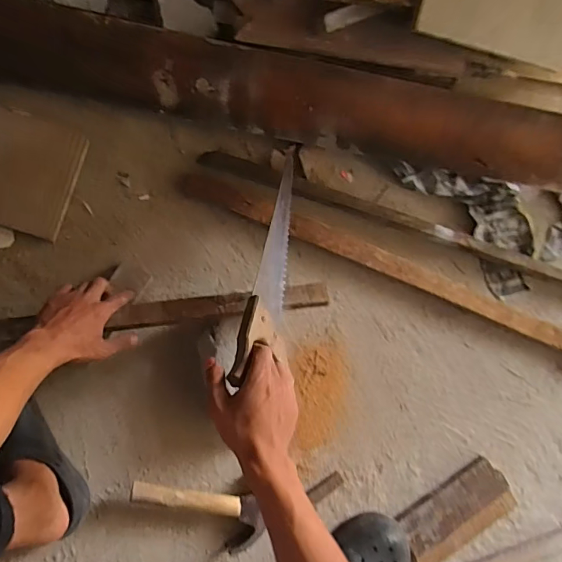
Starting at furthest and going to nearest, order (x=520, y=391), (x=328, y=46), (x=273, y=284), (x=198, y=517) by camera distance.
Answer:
(x=520, y=391) > (x=328, y=46) > (x=198, y=517) > (x=273, y=284)

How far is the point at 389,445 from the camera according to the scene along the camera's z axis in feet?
2.483

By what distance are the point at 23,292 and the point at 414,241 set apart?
66.0 cm

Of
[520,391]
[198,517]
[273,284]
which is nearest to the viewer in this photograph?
[273,284]

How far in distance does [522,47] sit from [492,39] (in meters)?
0.075

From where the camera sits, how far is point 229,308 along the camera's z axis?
2.041 ft

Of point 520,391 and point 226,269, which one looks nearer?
point 226,269

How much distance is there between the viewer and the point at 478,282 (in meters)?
0.835

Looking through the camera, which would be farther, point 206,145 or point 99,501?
point 206,145

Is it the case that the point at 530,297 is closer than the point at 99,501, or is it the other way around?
the point at 99,501

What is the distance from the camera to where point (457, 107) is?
0.769 metres

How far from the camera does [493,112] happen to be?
0.779 metres

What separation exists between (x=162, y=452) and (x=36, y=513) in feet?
0.685

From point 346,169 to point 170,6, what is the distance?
0.388m

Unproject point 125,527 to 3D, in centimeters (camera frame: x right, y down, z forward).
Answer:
(-24.0, 38.1, 61.9)

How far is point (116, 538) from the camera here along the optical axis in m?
0.613

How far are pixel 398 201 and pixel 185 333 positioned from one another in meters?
0.454

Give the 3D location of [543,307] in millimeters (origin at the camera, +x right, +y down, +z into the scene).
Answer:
(469, 53, 873)

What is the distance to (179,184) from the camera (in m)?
0.726

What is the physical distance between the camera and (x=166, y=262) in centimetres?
70.8

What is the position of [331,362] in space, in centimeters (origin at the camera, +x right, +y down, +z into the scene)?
(8.0, 14.1, 75.2)

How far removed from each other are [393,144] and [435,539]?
0.662 meters

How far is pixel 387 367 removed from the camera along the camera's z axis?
777 mm
